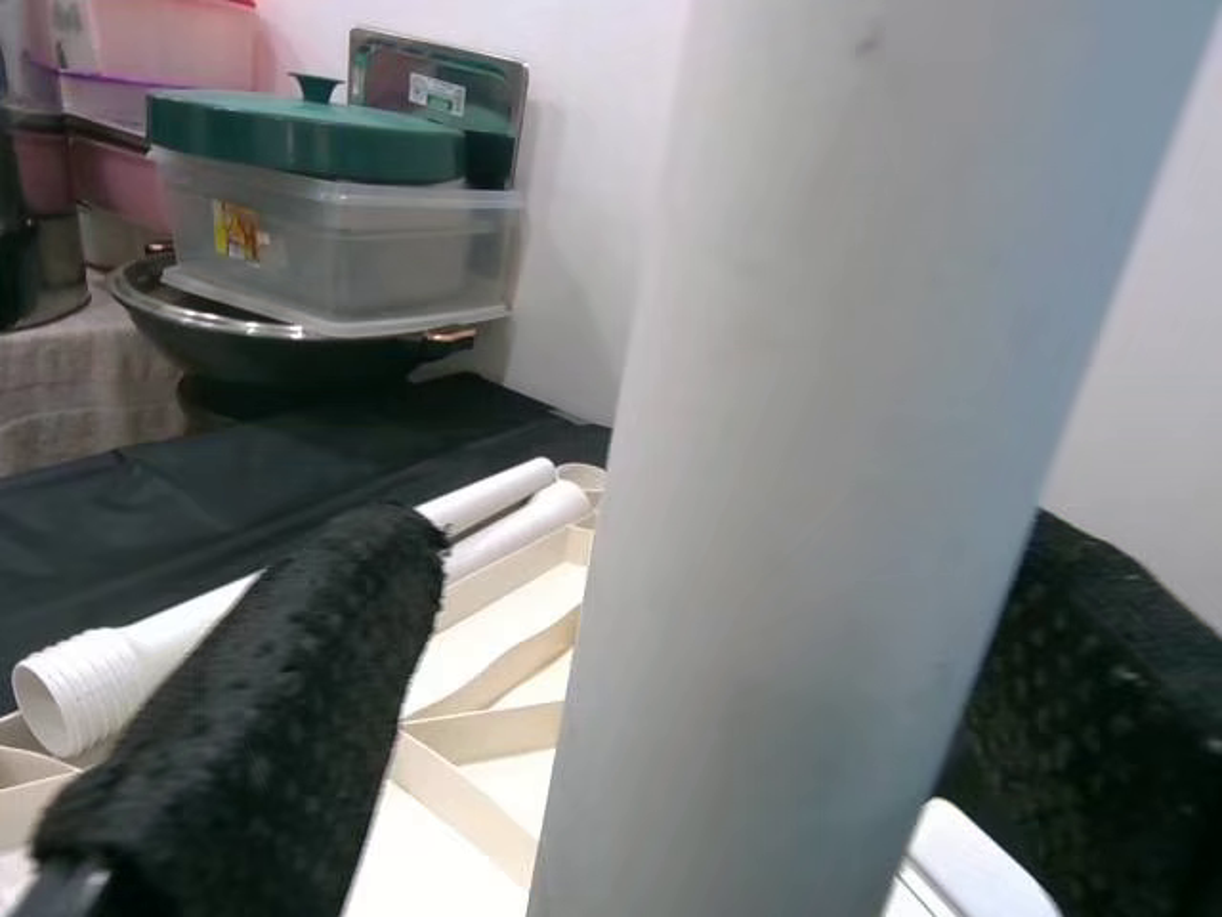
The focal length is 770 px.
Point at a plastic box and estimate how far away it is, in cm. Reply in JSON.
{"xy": [346, 258], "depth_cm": 69.3}
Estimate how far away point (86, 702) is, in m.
0.308
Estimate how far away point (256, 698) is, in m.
0.058
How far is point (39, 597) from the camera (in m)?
0.427
